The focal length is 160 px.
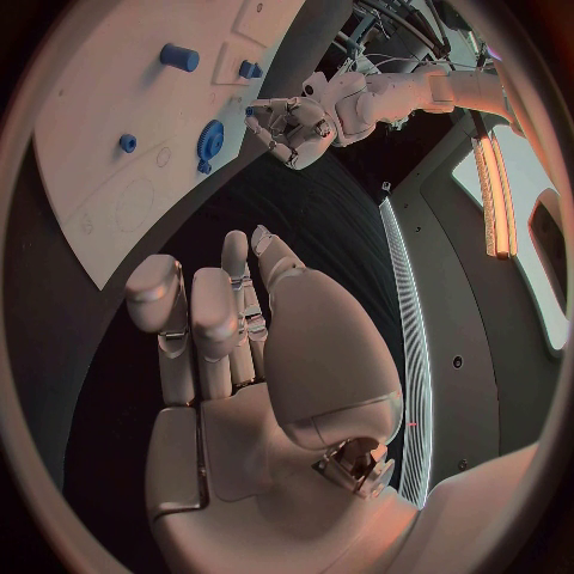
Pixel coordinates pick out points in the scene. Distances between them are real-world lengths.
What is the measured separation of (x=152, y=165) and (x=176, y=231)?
17.8 cm

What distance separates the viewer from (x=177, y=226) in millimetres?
302

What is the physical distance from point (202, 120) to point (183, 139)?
4.1 centimetres

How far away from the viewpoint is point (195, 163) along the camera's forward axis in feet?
0.754

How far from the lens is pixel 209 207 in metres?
0.386

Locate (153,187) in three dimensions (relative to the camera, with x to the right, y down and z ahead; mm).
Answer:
(-183, -112, 167)

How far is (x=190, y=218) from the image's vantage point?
33.9 centimetres

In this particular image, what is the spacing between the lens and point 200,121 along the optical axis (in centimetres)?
17.5

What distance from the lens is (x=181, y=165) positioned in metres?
0.198

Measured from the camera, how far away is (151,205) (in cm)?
18.0

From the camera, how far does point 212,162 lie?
0.918 feet

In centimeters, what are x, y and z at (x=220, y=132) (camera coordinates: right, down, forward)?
(-11.0, -21.8, 22.2)

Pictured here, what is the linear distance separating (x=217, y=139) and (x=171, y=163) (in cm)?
8.8

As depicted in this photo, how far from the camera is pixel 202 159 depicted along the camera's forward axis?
0.235 m

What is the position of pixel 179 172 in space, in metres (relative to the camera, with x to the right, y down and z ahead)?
(-0.168, -0.148, 0.205)
